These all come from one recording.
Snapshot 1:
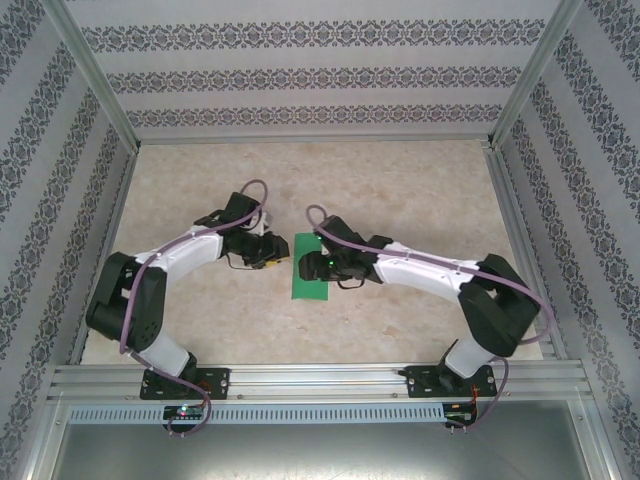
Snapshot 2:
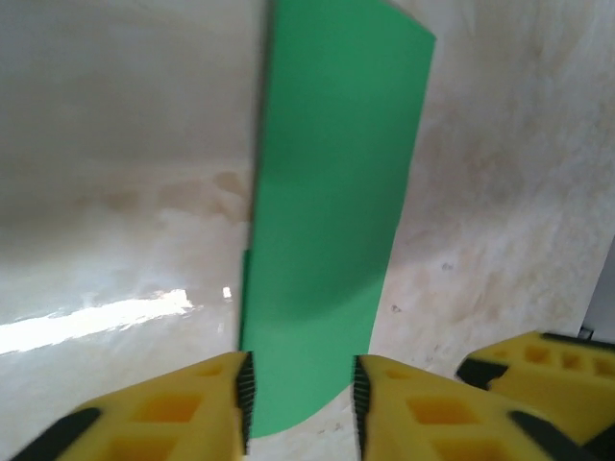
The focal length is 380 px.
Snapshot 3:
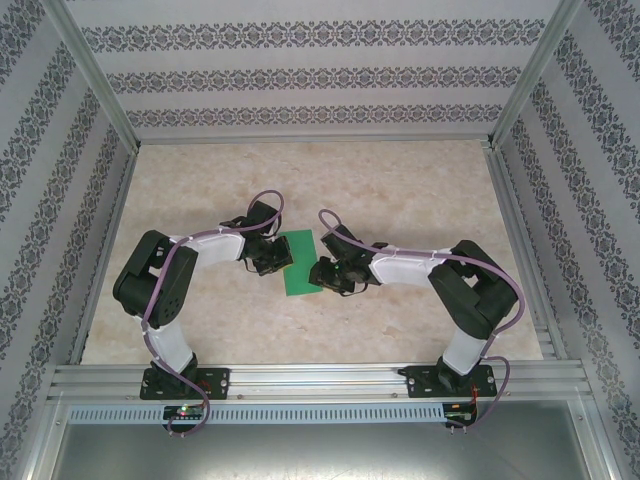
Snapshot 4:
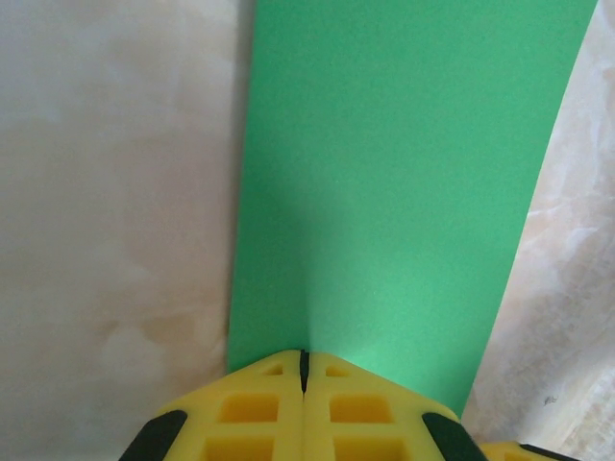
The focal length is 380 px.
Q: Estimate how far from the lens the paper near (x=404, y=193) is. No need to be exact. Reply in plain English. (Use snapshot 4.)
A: The depth at the paper near (x=404, y=193) is 0.09 m.
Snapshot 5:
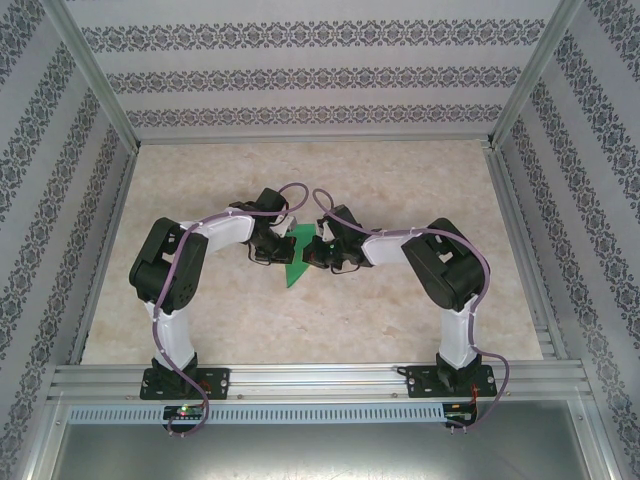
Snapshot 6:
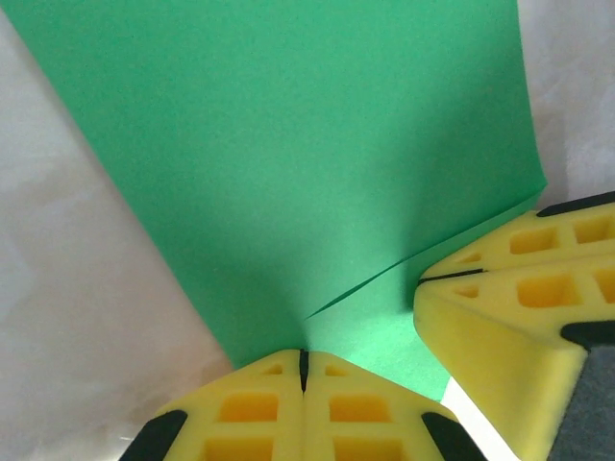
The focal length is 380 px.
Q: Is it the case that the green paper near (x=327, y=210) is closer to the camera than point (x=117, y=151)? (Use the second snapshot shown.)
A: no
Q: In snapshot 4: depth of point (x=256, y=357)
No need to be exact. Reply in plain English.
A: Point (x=256, y=357) lies at roughly 0.09 m from the camera.
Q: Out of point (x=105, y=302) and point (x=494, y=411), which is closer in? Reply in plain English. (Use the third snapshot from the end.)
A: The nearer to the camera, of point (x=105, y=302) and point (x=494, y=411), is point (x=105, y=302).
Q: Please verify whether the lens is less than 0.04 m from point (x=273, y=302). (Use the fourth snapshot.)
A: no
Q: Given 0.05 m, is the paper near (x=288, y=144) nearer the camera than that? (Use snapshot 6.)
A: no
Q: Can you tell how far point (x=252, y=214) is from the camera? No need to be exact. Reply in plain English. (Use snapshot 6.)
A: By my estimate, point (x=252, y=214) is 0.08 m from the camera.
